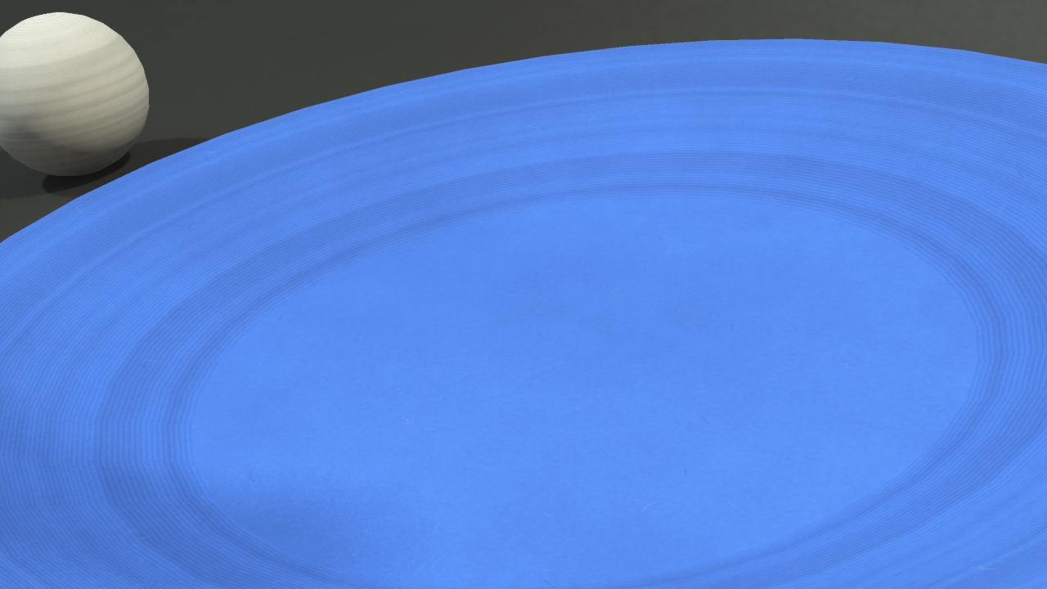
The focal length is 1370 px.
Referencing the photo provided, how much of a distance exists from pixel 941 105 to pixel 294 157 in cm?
13.6

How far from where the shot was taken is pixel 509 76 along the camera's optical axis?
0.320m

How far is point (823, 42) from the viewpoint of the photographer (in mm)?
303

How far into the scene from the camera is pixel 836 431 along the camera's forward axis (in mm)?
196

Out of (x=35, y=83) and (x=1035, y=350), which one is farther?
(x=35, y=83)

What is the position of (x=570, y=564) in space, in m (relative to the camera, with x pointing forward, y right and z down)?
(0.177, 0.006, 0.035)

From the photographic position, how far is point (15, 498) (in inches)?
7.58

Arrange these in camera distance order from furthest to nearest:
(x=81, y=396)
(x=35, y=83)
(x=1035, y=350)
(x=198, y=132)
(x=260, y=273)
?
(x=198, y=132) → (x=35, y=83) → (x=260, y=273) → (x=81, y=396) → (x=1035, y=350)

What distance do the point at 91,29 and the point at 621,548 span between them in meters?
0.236

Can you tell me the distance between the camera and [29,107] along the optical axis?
0.343 m

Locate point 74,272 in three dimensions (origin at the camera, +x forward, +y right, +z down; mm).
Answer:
(259, -85, -4)

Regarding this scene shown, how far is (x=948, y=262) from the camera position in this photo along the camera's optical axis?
0.238 meters

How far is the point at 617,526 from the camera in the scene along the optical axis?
0.183 meters

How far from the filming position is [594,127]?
1.002 ft

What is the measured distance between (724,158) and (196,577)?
15.4 centimetres

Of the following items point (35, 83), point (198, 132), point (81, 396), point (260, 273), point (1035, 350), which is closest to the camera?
point (1035, 350)

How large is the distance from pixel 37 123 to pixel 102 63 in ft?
0.073

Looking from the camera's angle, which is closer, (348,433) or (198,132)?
(348,433)

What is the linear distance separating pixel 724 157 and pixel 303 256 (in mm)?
90

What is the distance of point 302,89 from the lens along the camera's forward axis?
1.364 feet

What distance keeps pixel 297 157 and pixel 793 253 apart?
0.369 ft

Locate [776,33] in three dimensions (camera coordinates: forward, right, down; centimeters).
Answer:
(39.7, 7.3, -7.6)
